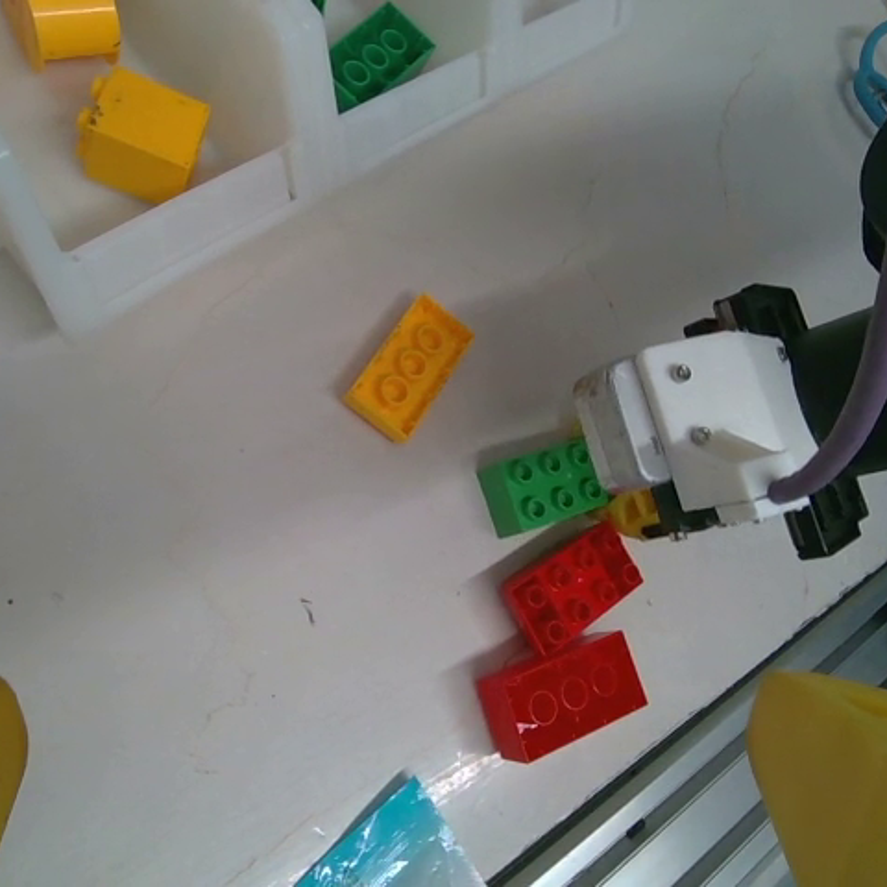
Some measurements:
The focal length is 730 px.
Input: From this vantage point, how far off is the green brick at column 546, row 488?
Output: About 30.8 cm
Input: How wide do my fingers need to spread to hold the red lego at column 542, row 703?
Output: About 3.2 cm
Input: Any idea how wide the yellow brick at column 394, row 392 is?
Output: About 3.1 cm
Input: Looking at this picture, how long is the red lego at column 542, row 703?
Output: About 6.6 cm
